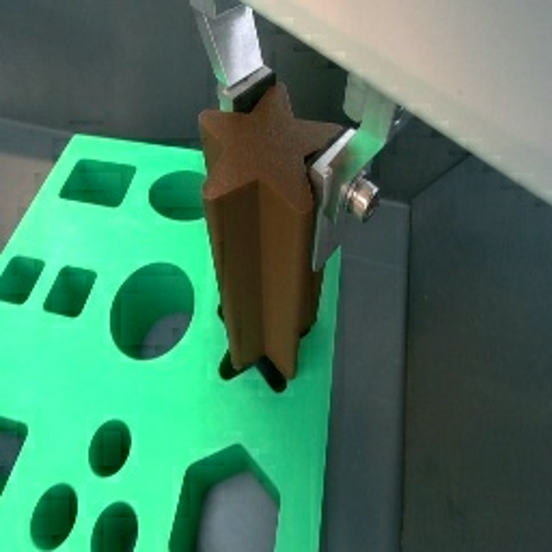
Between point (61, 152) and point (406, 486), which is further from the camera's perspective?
point (61, 152)

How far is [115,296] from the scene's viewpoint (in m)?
0.214

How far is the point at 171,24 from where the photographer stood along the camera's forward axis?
0.924 feet

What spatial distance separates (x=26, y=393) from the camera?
0.615 feet

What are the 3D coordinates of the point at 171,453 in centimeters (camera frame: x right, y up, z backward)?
(-5.0, -6.8, -17.2)

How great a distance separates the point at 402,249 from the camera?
0.934 feet

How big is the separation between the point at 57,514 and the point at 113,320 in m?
0.082

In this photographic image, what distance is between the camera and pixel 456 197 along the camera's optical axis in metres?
0.260

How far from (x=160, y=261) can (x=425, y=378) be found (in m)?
0.184

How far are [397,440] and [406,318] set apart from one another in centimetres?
7.1

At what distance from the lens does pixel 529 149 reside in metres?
0.064

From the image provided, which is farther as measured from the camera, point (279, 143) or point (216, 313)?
point (216, 313)

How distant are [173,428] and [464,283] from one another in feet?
0.645

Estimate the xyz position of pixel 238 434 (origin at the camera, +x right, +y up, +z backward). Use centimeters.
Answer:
(-1.6, -6.2, -17.5)

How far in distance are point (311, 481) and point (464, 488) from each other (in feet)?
0.275

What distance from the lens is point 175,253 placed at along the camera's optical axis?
0.226m

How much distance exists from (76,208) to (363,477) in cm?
24.4

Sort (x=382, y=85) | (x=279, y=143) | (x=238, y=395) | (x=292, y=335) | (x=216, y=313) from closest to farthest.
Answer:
(x=382, y=85) < (x=279, y=143) < (x=292, y=335) < (x=238, y=395) < (x=216, y=313)

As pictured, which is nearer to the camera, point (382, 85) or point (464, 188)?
point (382, 85)

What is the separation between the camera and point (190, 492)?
17.9cm

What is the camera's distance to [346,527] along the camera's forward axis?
0.199 meters

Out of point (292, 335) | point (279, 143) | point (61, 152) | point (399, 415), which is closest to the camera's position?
point (279, 143)

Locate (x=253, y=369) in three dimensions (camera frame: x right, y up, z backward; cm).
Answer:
(-0.9, -4.0, -19.0)
